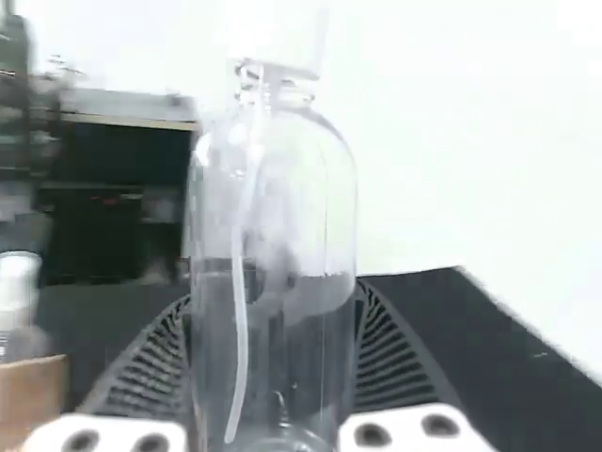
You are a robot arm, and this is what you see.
Query: From where this photo was taken, how far away is the surface at column 535, row 34? [m] Answer in a sentence.
Result: In this image, the depth of the surface at column 535, row 34 is roughly 0.535 m.
Query: What is the distance between the camera and the surface at column 97, row 94? [m] Answer in a sentence.
Result: Seen from the camera, the surface at column 97, row 94 lies at a depth of 2.000 m.
Query: Is the surface at column 553, row 288 or the surface at column 568, row 389 the nearer one? Answer in a sentence.
Result: Of the surface at column 553, row 288 and the surface at column 568, row 389, the one in front from the camera's view is the surface at column 568, row 389.
Query: Is the surface at column 163, row 165 or the surface at column 596, row 389 the nearer one? Answer in a sentence.
Result: In this photo, of the surface at column 163, row 165 and the surface at column 596, row 389, the one closer to the camera is the surface at column 596, row 389.
Query: Please report the distance between the lens and the surface at column 129, row 256. [m] Answer in a sentence.
Result: In camera coordinates, the surface at column 129, row 256 has a depth of 1.876 m.
Query: Now find how far the surface at column 568, row 389 is from the surface at column 596, row 389. [m] Answer in a sentence.
Result: The straight-line distance between the surface at column 596, row 389 and the surface at column 568, row 389 is 0.031 m.
